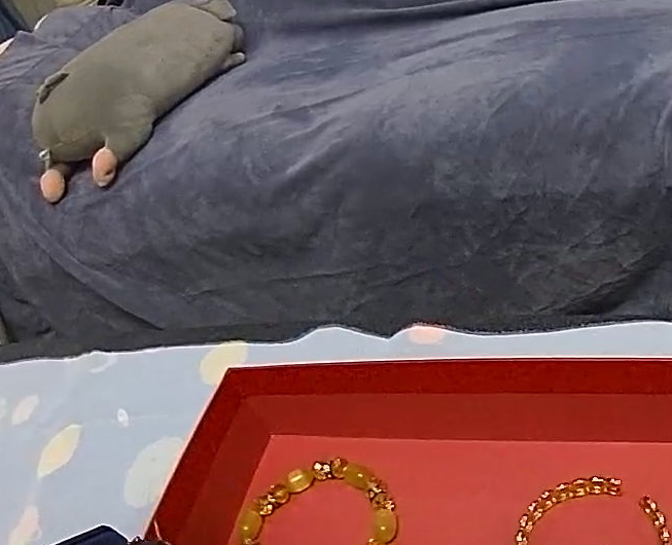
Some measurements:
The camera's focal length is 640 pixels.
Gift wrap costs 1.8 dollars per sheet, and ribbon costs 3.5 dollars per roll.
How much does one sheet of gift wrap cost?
One sheet of gift wrap costs 1.8 dollars.

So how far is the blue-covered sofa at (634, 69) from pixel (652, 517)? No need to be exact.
Best guess: 23 in.

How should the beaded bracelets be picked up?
Gently, without pulling the beads

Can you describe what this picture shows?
A red box holding yellow and amber-coloured beaded jewellery sits on a light blue patterned cloth, with a grey plush toy lying on a dark blue-grey cover behind it.

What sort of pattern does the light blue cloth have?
Pale leaf-like and rounded spots

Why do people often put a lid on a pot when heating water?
A lid keeps heat in, so the water boils sooner.

